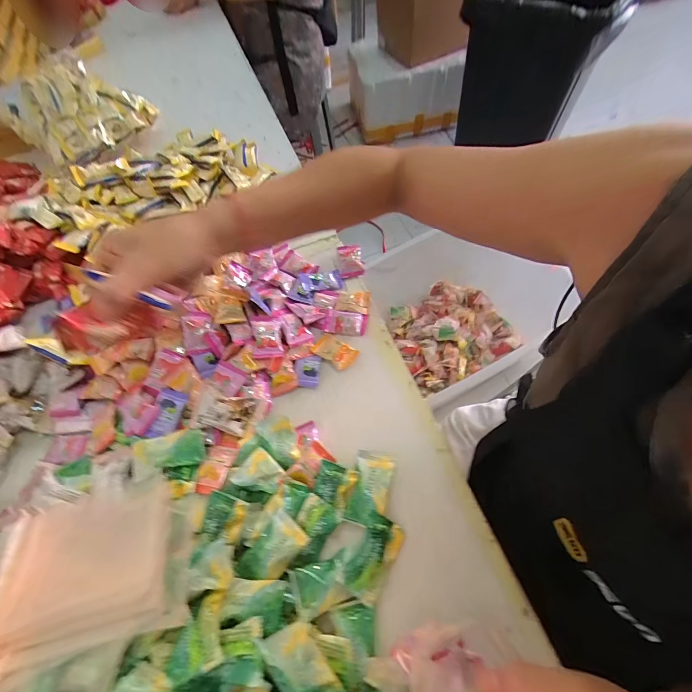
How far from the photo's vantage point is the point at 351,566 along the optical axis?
1.000 feet

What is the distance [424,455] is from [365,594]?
138 mm

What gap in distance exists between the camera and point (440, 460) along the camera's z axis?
0.36m

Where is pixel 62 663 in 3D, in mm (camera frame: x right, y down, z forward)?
(-207, 232, 246)

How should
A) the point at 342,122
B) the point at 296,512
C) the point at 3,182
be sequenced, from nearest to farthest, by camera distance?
the point at 296,512 → the point at 3,182 → the point at 342,122

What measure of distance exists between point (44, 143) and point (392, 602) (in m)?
0.95

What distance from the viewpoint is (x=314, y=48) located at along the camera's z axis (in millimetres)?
1260

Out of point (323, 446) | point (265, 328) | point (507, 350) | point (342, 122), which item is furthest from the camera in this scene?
point (342, 122)

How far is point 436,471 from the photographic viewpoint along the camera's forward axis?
1.169 feet

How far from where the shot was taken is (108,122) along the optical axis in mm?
654

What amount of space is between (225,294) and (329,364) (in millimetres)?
160

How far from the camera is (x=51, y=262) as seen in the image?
0.51 m

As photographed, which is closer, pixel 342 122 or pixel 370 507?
pixel 370 507

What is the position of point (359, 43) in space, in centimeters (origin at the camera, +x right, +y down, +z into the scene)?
(7.5, -162.9, 182.2)

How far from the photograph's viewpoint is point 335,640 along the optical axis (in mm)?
286

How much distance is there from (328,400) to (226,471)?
131 mm

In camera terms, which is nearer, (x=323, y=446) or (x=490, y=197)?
(x=490, y=197)

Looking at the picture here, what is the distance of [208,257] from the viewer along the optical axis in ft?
1.01

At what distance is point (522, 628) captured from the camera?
29.3 cm

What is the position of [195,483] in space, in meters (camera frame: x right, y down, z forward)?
(-0.152, 0.139, 0.342)

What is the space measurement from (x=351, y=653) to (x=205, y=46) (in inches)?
51.56

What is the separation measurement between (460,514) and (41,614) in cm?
36.2

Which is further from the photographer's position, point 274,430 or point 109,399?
point 109,399
